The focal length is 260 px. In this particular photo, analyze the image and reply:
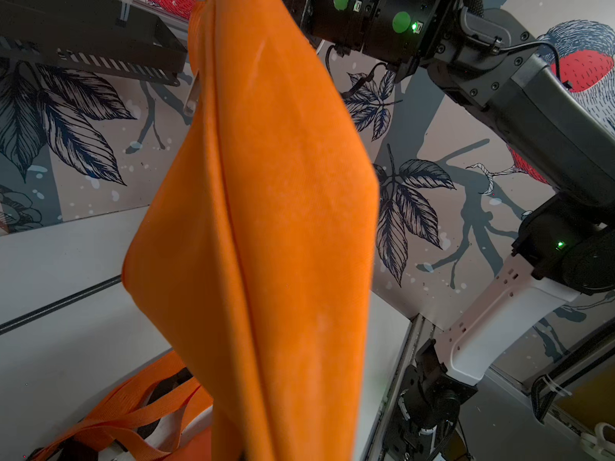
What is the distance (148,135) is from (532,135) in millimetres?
734

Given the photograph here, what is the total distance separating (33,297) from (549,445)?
1.023 m

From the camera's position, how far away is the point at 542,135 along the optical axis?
25.8 cm

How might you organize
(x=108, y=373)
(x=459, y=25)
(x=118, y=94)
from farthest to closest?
(x=118, y=94) → (x=108, y=373) → (x=459, y=25)

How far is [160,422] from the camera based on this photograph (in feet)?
1.122

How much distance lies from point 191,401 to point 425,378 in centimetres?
35.9

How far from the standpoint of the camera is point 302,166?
64 millimetres

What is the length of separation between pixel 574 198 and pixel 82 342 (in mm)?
662

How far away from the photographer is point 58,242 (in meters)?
0.490

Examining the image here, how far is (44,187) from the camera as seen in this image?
50.1 centimetres

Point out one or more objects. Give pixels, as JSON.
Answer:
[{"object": "orange fabric", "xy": [261, 239]}]

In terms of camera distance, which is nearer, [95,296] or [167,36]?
[95,296]

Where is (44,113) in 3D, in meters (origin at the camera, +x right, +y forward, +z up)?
(-0.496, 0.448, 0.207)

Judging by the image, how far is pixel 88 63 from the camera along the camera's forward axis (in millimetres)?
345

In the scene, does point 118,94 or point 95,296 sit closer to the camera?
point 95,296

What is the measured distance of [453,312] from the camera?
0.730 m

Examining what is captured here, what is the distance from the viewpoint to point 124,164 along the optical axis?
0.614 metres

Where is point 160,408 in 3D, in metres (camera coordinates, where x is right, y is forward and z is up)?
(-0.190, 0.325, -0.214)
